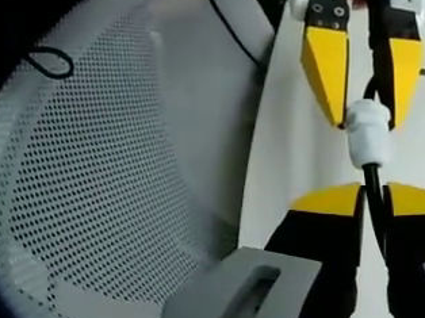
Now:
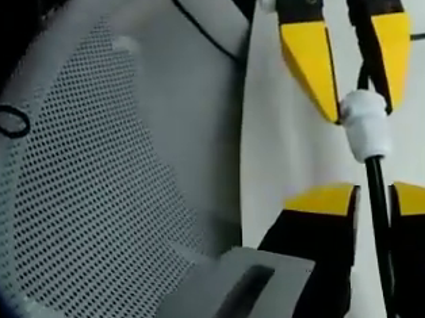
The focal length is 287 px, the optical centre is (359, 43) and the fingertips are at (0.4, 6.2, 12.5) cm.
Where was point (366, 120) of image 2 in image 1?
[369, 128]
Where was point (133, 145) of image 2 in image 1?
[147, 132]
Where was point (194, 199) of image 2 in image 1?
[199, 194]
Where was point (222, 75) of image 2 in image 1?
[243, 76]
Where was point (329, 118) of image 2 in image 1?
[334, 121]
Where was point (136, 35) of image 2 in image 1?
[162, 34]
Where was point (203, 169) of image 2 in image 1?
[212, 165]
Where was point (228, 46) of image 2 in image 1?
[252, 50]
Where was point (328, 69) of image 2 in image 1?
[342, 75]
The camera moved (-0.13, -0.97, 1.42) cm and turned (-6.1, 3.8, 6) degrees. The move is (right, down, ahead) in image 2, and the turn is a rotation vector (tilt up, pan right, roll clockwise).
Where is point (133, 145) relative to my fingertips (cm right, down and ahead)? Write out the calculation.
Same point in image 1: (147, 132)
Lens distortion: too large to triangulate
Estimated depth ≈ 13.7 cm
Right of the camera ≈ -15.0 cm
Down from the camera ≈ 6.8 cm
From the fingertips = (right, down, depth) − fingertips = (-15.0, 6.8, 13.7) − (0.4, 6.2, 12.5) = (-15.4, 0.6, 1.2) cm
Would the fingertips close on that exact spot? no
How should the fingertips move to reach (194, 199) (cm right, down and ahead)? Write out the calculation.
Same point in image 1: (199, 194)
Lens distortion: too large to triangulate
Estimated depth ≈ 16.0 cm
Right of the camera ≈ -12.0 cm
Down from the camera ≈ 11.3 cm
From the fingertips = (right, down, depth) − fingertips = (-12.0, 11.3, 16.0) − (0.4, 6.2, 12.5) = (-12.4, 5.1, 3.5) cm
Would the fingertips close on that exact spot? no
